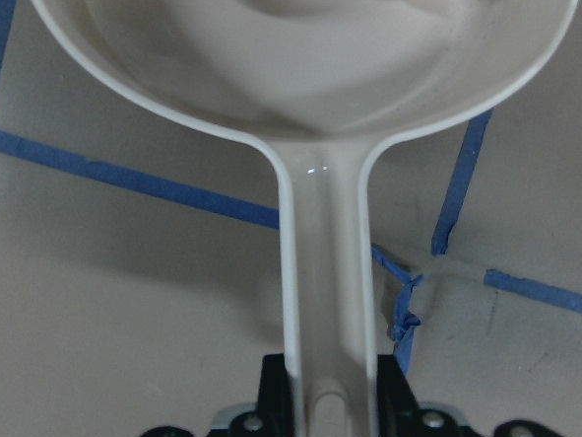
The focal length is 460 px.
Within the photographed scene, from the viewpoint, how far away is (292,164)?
16.2 cm

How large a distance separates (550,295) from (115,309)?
23.2 centimetres

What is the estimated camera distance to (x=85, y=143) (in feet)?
0.739

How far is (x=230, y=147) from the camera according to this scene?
22.9 cm

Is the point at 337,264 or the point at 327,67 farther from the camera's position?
the point at 327,67

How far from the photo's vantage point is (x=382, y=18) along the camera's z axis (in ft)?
0.720

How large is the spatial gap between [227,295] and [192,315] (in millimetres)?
21

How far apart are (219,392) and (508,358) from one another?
0.522 ft

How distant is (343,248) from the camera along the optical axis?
15.7cm

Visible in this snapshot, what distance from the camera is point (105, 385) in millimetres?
239

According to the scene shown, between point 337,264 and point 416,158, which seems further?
point 416,158

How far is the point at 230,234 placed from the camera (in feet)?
0.768

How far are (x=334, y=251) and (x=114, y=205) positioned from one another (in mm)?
127

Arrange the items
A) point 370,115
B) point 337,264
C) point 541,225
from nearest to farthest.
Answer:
point 337,264
point 370,115
point 541,225

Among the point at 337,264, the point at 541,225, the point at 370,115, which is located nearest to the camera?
the point at 337,264

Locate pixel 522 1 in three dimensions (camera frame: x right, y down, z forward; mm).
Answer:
(99, -92, 194)

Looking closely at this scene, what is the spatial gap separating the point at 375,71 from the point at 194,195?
0.353 ft

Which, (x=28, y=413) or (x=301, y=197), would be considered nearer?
(x=301, y=197)

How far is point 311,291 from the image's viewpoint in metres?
0.155

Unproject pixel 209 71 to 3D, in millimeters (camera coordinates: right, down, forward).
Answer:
(-38, -69, 215)

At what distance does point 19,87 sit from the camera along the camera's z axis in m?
0.221

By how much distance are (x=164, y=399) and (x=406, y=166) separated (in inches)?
6.93

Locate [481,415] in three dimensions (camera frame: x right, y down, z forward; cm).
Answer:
(10.6, 11.0, 25.3)
